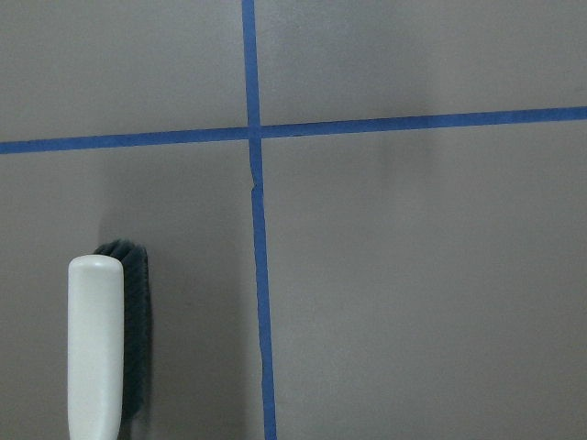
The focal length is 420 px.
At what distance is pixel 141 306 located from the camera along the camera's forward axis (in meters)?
0.349

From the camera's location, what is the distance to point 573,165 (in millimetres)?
336

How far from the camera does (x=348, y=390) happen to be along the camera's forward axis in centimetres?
35.4

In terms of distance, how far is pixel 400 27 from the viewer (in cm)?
33.5

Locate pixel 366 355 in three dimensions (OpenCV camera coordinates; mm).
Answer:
(59, 113, 351)

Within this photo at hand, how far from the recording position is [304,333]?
1.157 ft

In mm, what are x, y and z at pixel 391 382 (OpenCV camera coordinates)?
(80, 136, 352)

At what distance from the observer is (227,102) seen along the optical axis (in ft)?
1.131

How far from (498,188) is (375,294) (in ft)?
0.427

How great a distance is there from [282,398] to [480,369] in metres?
0.165

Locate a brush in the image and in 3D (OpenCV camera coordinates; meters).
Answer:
(96,347), at (-0.142, 0.093, 0.303)

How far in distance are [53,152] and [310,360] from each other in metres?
0.276

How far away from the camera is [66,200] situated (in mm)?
355

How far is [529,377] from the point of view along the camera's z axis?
347 mm

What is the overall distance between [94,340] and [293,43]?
0.888 ft
